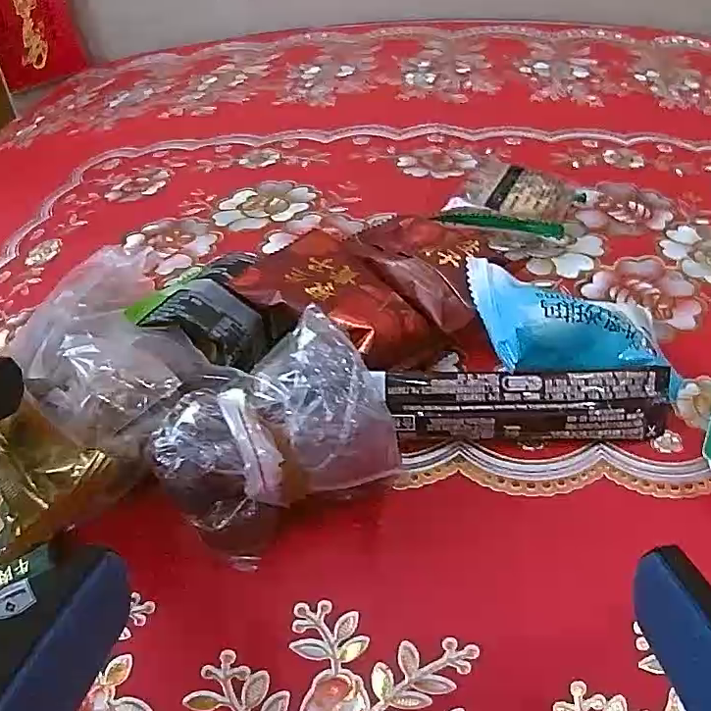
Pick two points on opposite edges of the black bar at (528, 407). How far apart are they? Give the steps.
True size ≈ 2.5 cm
Edges: (527, 372), (530, 444)
Size in the image = √((530 − 527)² + (444 − 372)²) = 72 px
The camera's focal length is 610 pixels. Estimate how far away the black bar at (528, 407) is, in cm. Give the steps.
Distance = focal length × true size / size in the image = 610 × 2.5 / 72 = 21.2 cm
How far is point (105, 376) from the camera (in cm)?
20.0
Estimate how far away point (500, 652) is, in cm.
15.8
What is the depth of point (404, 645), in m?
0.163
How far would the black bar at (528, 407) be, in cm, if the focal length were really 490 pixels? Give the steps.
Distance = focal length × true size / size in the image = 490 × 2.5 / 72 = 17.0 cm
